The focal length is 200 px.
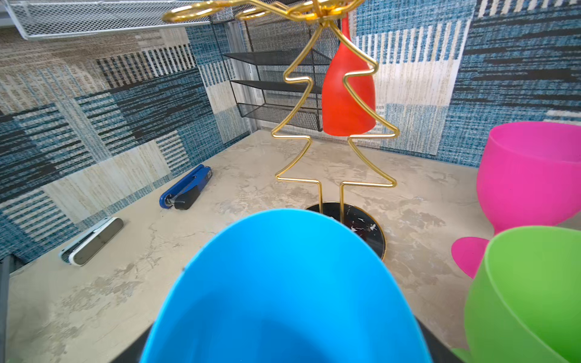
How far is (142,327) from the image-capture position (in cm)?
27.9

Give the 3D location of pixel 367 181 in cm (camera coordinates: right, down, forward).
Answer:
(17.6, 0.5, 44.8)

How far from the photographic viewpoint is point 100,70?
48.8 cm

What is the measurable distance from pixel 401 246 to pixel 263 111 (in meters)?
0.61

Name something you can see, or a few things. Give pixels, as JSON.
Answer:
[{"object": "blue glass", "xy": [283, 283]}]

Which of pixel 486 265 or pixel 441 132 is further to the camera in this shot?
pixel 441 132

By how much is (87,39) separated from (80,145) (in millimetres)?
228

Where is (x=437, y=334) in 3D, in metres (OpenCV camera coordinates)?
(0.164, 0.159, 0.223)

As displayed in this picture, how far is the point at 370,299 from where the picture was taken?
0.09 m

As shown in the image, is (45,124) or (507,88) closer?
(507,88)

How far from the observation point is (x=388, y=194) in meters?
0.41

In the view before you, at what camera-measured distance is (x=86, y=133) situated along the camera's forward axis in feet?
1.64

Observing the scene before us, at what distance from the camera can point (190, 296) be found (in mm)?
79

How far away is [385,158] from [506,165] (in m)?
0.32

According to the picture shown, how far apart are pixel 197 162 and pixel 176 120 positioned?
148 mm

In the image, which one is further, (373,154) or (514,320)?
(373,154)

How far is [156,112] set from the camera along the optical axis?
0.60 meters

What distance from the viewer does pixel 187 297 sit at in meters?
0.08
